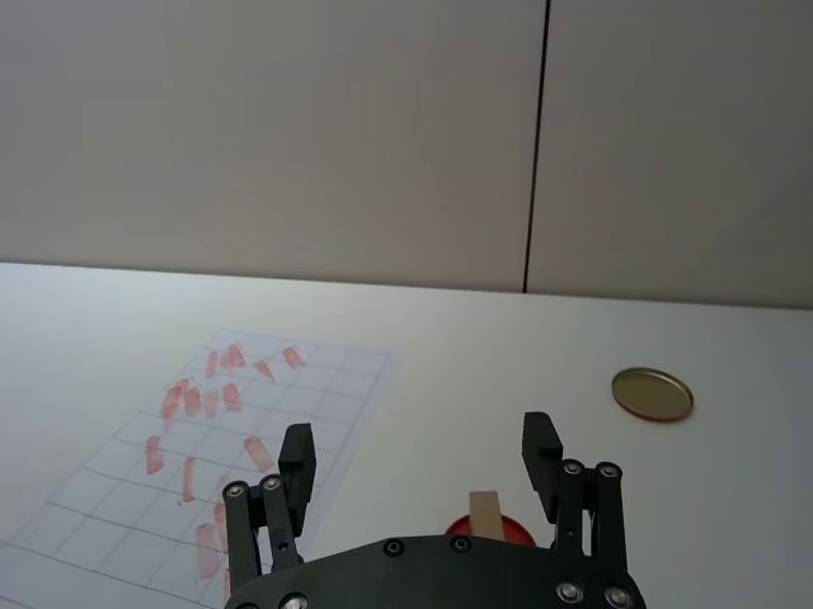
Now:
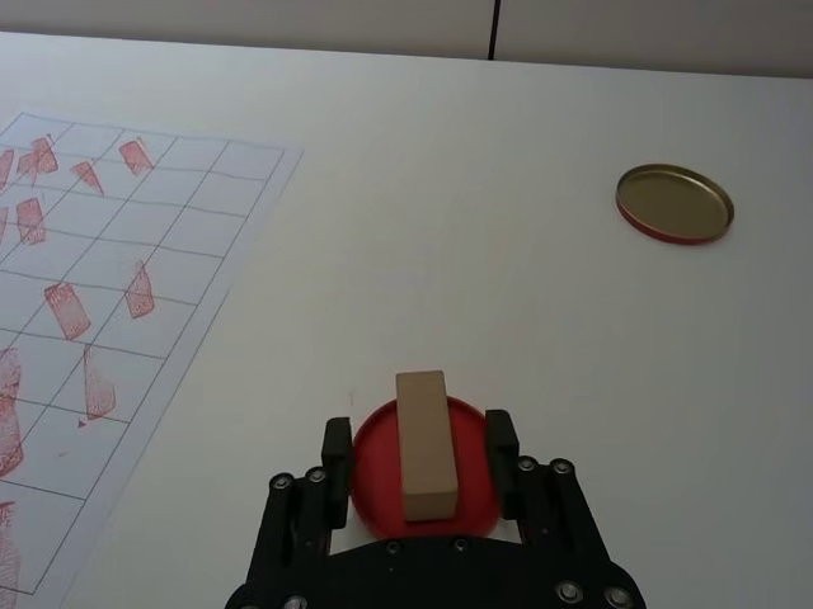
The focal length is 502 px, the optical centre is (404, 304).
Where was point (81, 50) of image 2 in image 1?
[254, 287]
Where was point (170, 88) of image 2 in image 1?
[312, 312]
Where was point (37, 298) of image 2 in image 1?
[240, 446]
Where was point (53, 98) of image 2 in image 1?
[239, 318]
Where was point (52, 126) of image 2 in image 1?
[239, 336]
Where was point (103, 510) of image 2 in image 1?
hidden
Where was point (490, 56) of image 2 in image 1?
[524, 289]
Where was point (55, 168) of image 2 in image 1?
[243, 364]
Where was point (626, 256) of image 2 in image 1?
[619, 430]
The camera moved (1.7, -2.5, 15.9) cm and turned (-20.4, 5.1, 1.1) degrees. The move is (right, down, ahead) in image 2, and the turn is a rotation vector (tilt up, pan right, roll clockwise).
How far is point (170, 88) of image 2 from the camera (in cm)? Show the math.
Same point in image 1: (312, 312)
Lens distortion: small
Without the rotation = (312, 312) rotated by (20.4, -5.1, -1.1) degrees = (256, 127)
Disparity in x = 256 - 170 = 86 px
Pixels from centre = 256 - 404 = -148 px
Depth = (focal length * move right - pixels from centre * move ahead) / disparity = (502 * 1.7 - (-148) * 15.9) / 86 = (853.4 - (-2353.2)) / 86 = 3206.6 / 86 = 37.3 cm
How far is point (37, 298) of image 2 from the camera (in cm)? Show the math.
Same point in image 1: (240, 446)
Lens distortion: small
Without the rotation = (240, 446) rotated by (20.4, -5.1, -1.1) degrees = (197, 269)
Disparity in x = 197 - 37 = 160 px
Pixels from centre = 197 - 404 = -207 px
Depth = (focal length * move right - pixels from centre * move ahead) / disparity = (502 * 1.7 - (-207) * 15.9) / 160 = (853.4 - (-3291.3)) / 160 = 4144.7 / 160 = 25.9 cm
